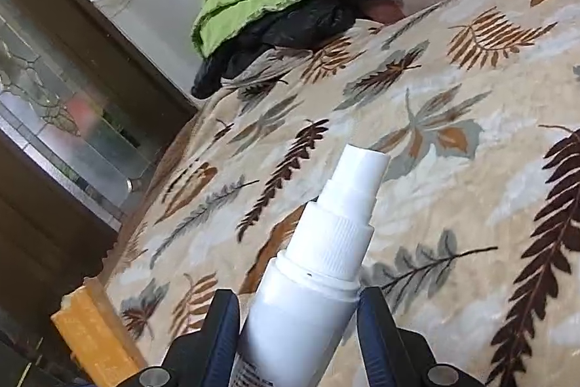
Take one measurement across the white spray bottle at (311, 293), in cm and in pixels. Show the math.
True span ≈ 2.8 cm
Edge pixels: (265, 272), (353, 313)
Apparent span = sqrt((353 - 265)^2 + (313 - 272)^2) = 97 px
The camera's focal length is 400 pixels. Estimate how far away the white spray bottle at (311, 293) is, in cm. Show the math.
Depth = focal length * true span / apparent span = 400 * 2.8 / 97 = 11.5 cm
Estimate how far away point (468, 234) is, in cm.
29.1
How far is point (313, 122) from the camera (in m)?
0.619
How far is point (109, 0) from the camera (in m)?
1.292
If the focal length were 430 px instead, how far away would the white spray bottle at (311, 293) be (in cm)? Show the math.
Depth = focal length * true span / apparent span = 430 * 2.8 / 97 = 12.4 cm
